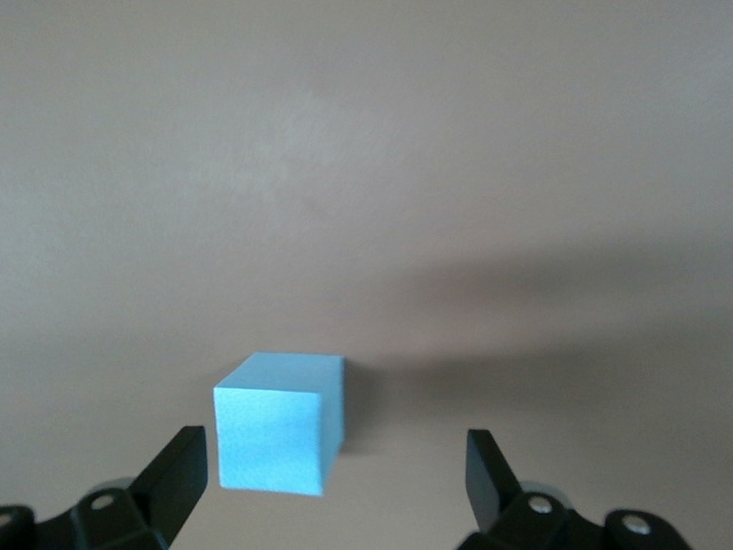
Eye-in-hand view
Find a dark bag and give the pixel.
no dark bag visible
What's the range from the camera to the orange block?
no orange block visible
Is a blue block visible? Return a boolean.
true
